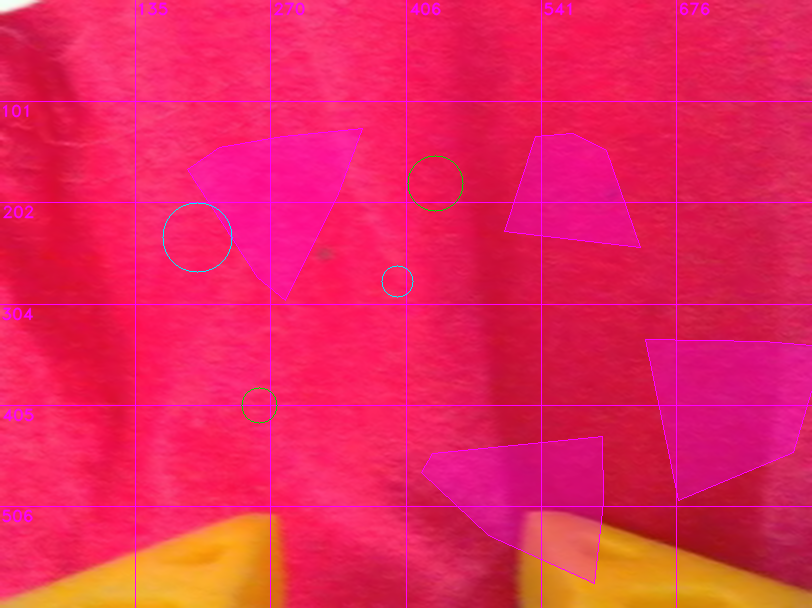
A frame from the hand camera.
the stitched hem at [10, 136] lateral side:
Left.
